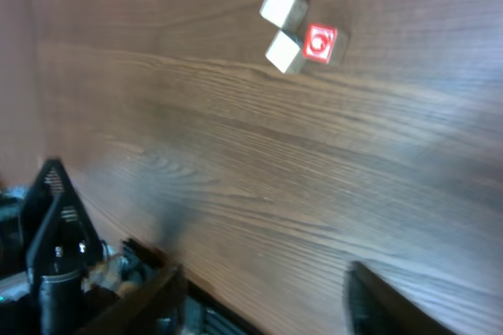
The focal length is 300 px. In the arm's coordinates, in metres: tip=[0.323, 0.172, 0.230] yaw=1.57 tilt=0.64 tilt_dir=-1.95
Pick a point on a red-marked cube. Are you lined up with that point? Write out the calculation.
Red-marked cube: pixel (325, 43)
Where the gripper would land if it went straight down: (407, 163)
Error right in the picture ≈ -0.075 m
Error up in the picture ≈ 0.110 m
Picture right, in the arm's axes = (cos(yaw), sin(yaw)) = (cos(1.57), sin(1.57)) = (0.001, 1.000)
Picture up, in the arm's axes = (-sin(yaw), cos(yaw)) = (-1.000, 0.001)
Move = error right × picture right + error up × picture up = -0.075 × (0.001, 1.000) + 0.110 × (-1.000, 0.001) = (-0.110, -0.075) m
New position = tip + move = (0.323, 0.172) + (-0.110, -0.075) = (0.213, 0.097) m
Distance to move = √((-0.110)² + (-0.075)²) = 0.133 m
Lined up (within 0.02 m)? 0.133 ≥ 0.02, so no
